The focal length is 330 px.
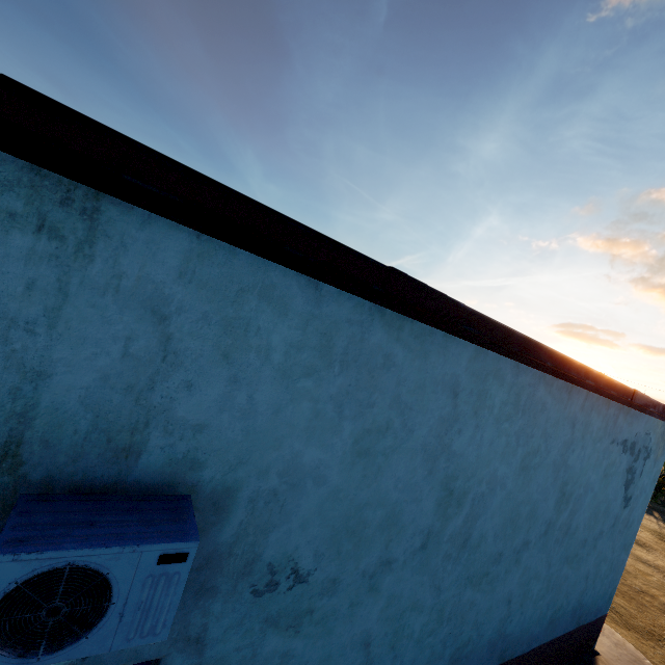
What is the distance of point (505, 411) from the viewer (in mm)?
3514

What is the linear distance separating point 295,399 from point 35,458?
135cm

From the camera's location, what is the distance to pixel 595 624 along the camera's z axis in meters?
6.49

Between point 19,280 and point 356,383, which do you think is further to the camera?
point 356,383

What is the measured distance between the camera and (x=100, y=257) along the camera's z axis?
1577mm

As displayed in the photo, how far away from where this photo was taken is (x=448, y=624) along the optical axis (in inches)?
149

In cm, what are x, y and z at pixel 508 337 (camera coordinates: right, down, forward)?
(166, 4, 314)

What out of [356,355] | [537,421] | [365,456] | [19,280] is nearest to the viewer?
[19,280]

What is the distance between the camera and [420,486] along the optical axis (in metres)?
3.06

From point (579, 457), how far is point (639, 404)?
4.98 feet

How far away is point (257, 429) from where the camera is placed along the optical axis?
2146 mm

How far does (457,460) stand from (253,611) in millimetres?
2140

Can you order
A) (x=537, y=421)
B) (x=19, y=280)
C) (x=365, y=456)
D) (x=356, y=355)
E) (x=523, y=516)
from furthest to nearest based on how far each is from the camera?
(x=523, y=516)
(x=537, y=421)
(x=365, y=456)
(x=356, y=355)
(x=19, y=280)

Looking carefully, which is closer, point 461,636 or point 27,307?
point 27,307

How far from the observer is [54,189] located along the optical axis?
1.45 meters

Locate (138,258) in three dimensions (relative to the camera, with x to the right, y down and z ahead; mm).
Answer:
(-964, -369, 1653)

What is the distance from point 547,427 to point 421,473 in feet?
6.70

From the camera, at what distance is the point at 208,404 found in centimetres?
196

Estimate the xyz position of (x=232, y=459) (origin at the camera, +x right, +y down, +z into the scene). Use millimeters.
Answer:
(-634, 805, 2104)

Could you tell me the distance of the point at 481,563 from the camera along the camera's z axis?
153 inches

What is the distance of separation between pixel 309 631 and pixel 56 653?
195 centimetres

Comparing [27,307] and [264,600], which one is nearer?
[27,307]

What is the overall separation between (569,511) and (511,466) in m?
2.06
